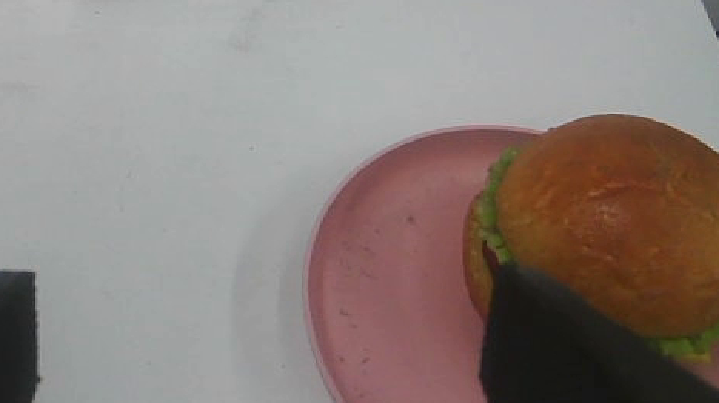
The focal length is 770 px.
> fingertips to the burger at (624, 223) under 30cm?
Yes
